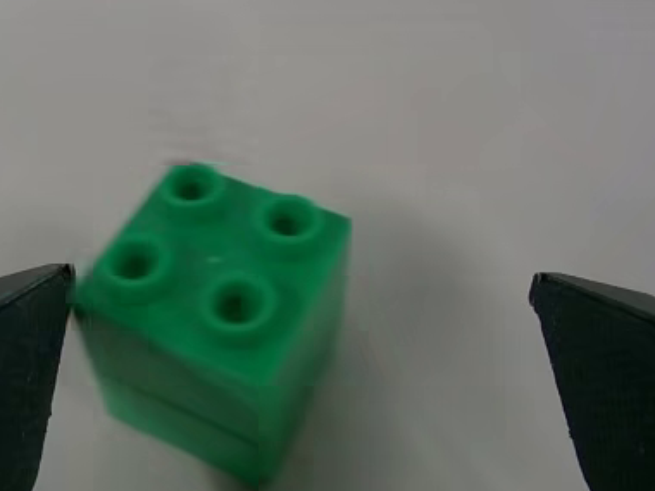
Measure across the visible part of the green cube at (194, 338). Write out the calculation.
Actual size ~ 4.7 cm
Endpoints: (151, 433), (264, 189)
Apparent size = sqrt((264 - 151)**2 + (433 - 189)**2) = 269 px
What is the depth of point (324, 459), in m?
0.12
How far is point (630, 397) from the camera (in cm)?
7.6
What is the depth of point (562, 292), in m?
0.09
